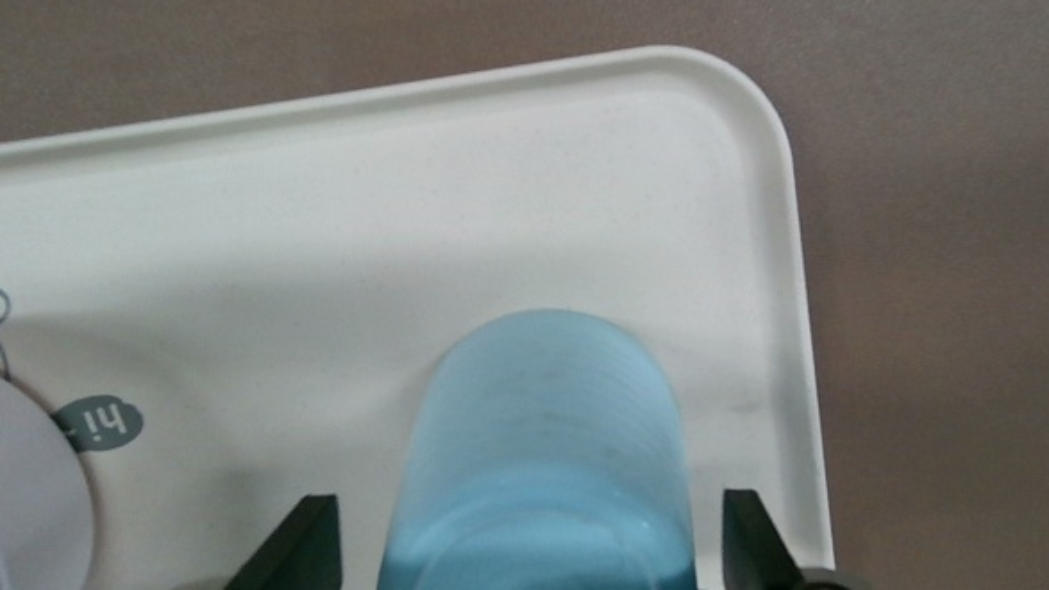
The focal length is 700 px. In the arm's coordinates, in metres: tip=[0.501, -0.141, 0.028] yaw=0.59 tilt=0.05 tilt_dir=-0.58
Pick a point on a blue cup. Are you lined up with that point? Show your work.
Blue cup: at (542, 497)
Where the gripper would land: (533, 509)
Error right in the picture ≈ 0.005 m
Error up in the picture ≈ 0.027 m
Picture right, in the arm's axes = (cos(yaw), sin(yaw)) = (cos(0.59), sin(0.59)) = (0.831, 0.556)
Picture up, in the arm's axes = (-sin(yaw), cos(yaw)) = (-0.556, 0.831)
Move = error right × picture right + error up × picture up = 0.005 × (0.831, 0.556) + 0.027 × (-0.556, 0.831) = (-0.011, 0.025) m
Goal = tip + move = (0.501, -0.141) + (-0.011, 0.025) = (0.490, -0.116) m
Distance to move = √((-0.011)² + 0.025²) = 0.027 m
Lined up (within 0.02 m)? 0.027 ≥ 0.02, so no
